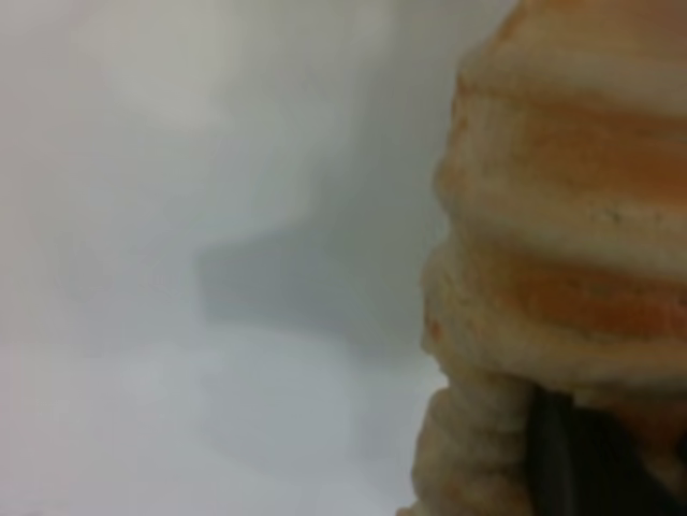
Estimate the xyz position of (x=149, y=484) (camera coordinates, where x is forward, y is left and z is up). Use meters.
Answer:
(0.199, 0.057, -0.067)

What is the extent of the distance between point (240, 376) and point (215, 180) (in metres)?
0.059

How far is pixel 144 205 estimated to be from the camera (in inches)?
6.40

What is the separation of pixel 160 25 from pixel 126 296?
69mm

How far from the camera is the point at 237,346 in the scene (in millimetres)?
184

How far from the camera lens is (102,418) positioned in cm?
18.7

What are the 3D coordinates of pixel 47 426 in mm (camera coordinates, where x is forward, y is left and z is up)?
(186, 82, -46)

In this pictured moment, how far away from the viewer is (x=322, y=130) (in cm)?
16.1

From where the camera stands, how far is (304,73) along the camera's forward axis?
154 millimetres

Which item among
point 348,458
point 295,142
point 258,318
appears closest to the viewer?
point 295,142

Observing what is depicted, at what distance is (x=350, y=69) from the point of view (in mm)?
155

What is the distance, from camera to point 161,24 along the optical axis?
0.473 feet

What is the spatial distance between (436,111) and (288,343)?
0.248ft

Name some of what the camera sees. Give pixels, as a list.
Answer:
- ridged bread (558,247)

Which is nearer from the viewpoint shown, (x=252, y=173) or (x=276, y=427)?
(x=252, y=173)

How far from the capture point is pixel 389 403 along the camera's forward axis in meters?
0.200

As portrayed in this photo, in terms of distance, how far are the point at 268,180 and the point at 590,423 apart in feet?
0.324

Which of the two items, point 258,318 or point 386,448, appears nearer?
point 258,318
